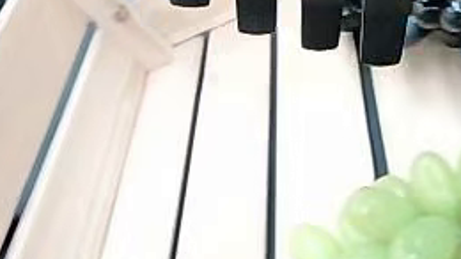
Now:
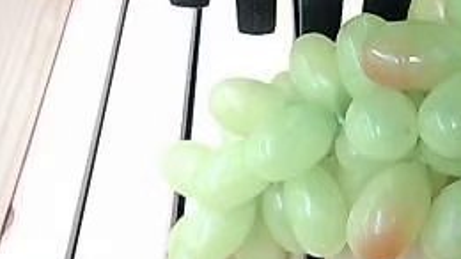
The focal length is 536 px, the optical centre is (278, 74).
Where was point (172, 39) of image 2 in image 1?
[252, 133]
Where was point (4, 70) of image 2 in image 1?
[91, 150]
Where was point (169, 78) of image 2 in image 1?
[252, 168]
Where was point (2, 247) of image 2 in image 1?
out of view
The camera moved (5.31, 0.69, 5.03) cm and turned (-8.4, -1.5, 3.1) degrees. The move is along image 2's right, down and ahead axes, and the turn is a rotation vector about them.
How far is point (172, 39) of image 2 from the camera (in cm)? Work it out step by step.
In image 1: (252, 133)
Lens distortion: small
With the camera's turn undone = (252, 133) rotated by (8.4, 1.5, -3.1) degrees = (267, 55)
Parallax in x = 267 - 172 = 95 px
Pixels from centre = 267 - 278 = -11 px
Depth = (focal length * move right - pixels from centre * move ahead) / parallax = (536 * 5.31 - (-11) * 5.03) / 95 = (2846.16 - (-55.33)) / 95 = 2901.49 / 95 = 30.5 cm
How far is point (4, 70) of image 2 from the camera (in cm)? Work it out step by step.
In image 1: (91, 150)
Lens distortion: small
With the camera's turn undone = (91, 150) rotated by (8.4, 1.5, -3.1) degrees = (111, 80)
Parallax in x = 111 - 4 = 107 px
Pixels from centre = 111 - 278 = -167 px
Depth = (focal length * move right - pixels from centre * move ahead) / parallax = (536 * 5.31 - (-167) * 5.03) / 107 = (2846.16 - (-840.01)) / 107 = 3686.17 / 107 = 34.5 cm
